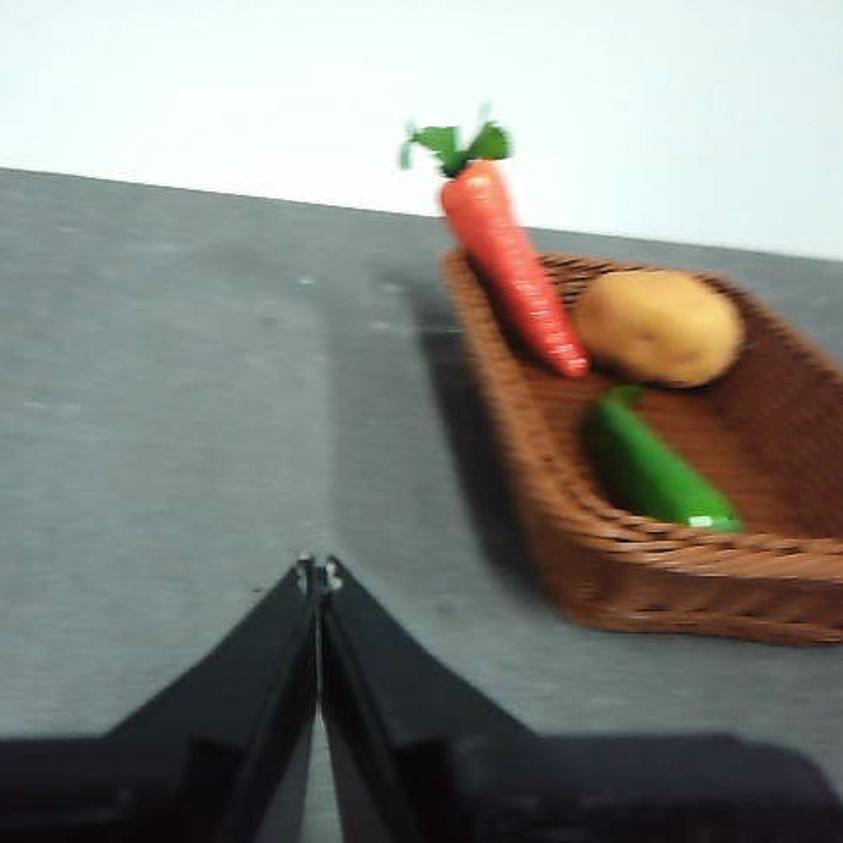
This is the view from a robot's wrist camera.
Viewed in portrait after an anticlockwise quarter-turn, does the potato at pixel (659,327) lie toward the bottom or top?
top
Suppose the potato at pixel (659,327) gets carried past the carrot at pixel (513,262) to its far side. Would it go left or right across the image?
left
Which direction, as seen by the camera, would carry the dark-green pepper at pixel (655,471) toward the carrot at pixel (513,262) rather than away from it: left or right?
left
Would the dark-green pepper at pixel (655,471) be cut away before the middle if you cropped the photo bit by bit from its left side?
no
